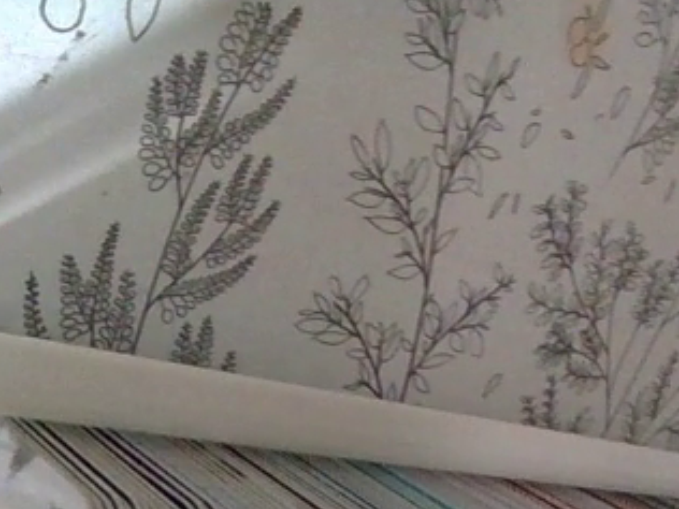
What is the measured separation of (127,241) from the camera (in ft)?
0.403

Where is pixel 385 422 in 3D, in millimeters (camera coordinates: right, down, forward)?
(6, 21, 103)

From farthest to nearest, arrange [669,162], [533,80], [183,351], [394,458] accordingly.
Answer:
[669,162]
[533,80]
[183,351]
[394,458]

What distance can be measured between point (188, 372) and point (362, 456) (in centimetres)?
2.7

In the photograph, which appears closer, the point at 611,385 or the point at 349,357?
the point at 349,357

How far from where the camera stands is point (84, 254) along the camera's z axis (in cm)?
12.0

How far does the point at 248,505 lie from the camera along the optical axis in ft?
0.262

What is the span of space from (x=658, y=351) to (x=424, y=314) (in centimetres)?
7.3

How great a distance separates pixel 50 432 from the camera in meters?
0.081

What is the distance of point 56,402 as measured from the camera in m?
0.080

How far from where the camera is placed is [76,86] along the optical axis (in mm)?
114

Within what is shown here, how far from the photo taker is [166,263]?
5.01 inches

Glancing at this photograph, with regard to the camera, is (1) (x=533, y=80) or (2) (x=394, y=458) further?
(1) (x=533, y=80)

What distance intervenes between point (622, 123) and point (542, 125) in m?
0.022

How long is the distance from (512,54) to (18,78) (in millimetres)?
85

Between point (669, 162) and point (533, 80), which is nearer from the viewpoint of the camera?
point (533, 80)

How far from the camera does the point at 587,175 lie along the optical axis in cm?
17.0

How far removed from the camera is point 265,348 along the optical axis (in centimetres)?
14.0

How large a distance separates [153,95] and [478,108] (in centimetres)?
6.0

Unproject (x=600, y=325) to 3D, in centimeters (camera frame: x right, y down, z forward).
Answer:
(5.7, 1.6, 18.5)

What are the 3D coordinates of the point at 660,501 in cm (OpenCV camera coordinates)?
(5.6, 4.3, 14.4)

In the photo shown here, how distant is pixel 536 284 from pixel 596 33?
4.8 centimetres

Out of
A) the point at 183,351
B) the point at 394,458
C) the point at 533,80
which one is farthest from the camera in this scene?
the point at 533,80
